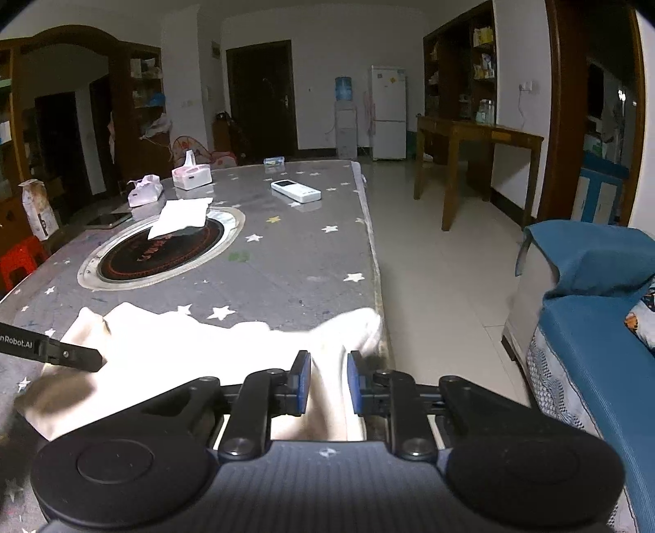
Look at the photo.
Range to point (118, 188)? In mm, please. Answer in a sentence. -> Measured from the camera, point (118, 188) is 3627 millimeters away.
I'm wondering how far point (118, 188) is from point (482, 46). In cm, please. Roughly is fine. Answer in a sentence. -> distance from point (482, 46) to point (118, 188) is roughly 504 centimeters
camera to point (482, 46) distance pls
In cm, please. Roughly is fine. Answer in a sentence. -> The distance between the lens and point (482, 46) is 205 centimeters.
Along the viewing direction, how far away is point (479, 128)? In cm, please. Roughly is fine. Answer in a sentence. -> The estimated depth of point (479, 128) from the camera is 163 centimeters.
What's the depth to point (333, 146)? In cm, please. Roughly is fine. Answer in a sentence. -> The range from the camera to point (333, 146) is 447 centimeters.
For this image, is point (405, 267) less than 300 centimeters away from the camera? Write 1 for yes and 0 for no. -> 1
